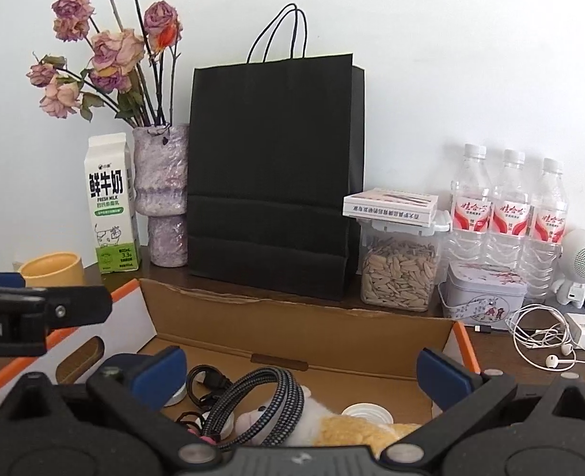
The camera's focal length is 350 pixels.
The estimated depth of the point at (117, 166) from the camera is 516 mm.
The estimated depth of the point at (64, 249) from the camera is 855 mm.
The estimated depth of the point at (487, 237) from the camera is 454 mm.
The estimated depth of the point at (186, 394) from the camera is 281 mm.
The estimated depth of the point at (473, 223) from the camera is 450 mm.
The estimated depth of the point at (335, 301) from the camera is 479 mm.
